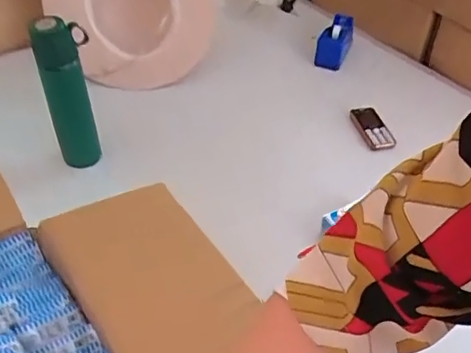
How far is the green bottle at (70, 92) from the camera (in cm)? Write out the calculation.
Edge pixels: (56, 15), (75, 167)
Real size ≈ 26.4 cm
Size in the image = √((75 − 56)² + (167 − 15)²) = 153 px
Focal length ≈ 520 px
Depth = focal length × real size ÷ size in the image = 520 × 26.4 ÷ 153 = 89.7 cm
